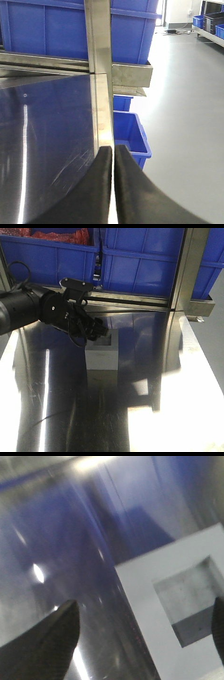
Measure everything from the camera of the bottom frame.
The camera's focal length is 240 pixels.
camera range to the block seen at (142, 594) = 168 mm
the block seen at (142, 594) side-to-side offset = 3 mm to the left
